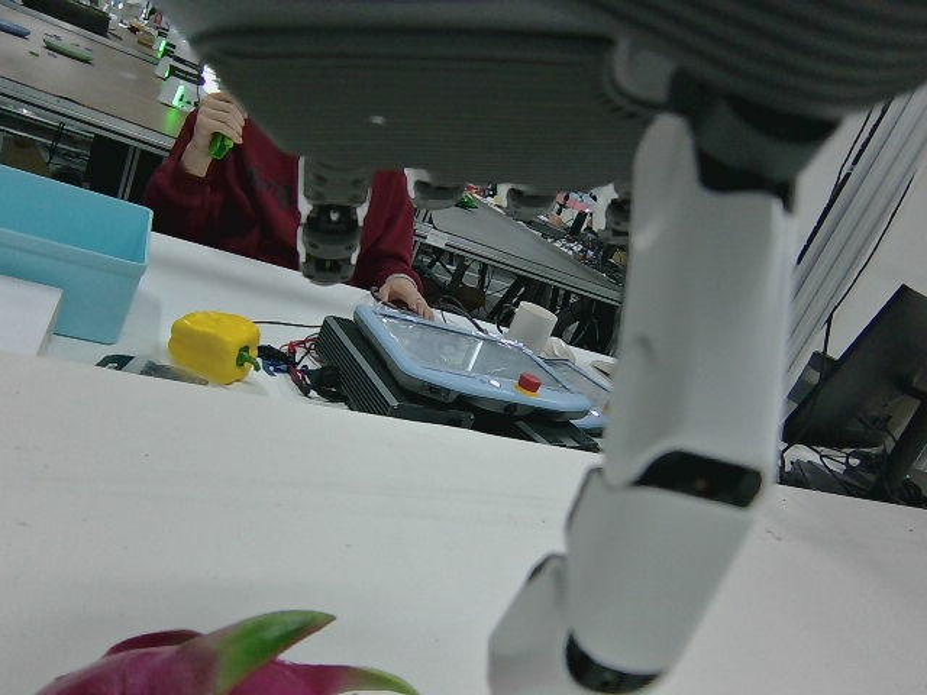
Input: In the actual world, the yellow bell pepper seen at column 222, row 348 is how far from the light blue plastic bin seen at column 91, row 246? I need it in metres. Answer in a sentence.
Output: The estimated distance from the light blue plastic bin seen at column 91, row 246 to the yellow bell pepper seen at column 222, row 348 is 0.276 meters.
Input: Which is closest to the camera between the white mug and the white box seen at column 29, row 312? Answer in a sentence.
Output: The nearer to the camera, of the white mug and the white box seen at column 29, row 312, is the white box.
